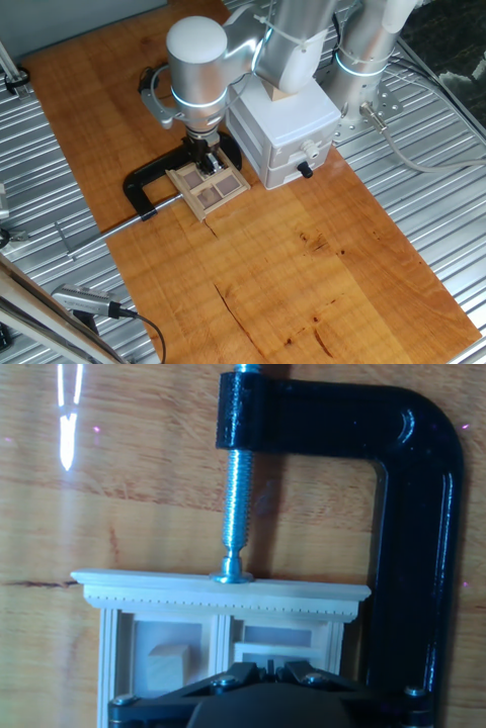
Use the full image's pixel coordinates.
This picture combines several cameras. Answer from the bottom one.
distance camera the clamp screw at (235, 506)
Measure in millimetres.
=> 244 millimetres.
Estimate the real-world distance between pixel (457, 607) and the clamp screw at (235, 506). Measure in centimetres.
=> 14.3 centimetres.
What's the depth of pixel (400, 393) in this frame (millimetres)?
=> 235 millimetres.
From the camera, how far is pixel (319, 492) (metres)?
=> 0.261 metres.
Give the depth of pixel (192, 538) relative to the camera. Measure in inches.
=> 10.6 inches.
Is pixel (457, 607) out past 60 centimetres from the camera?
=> No.
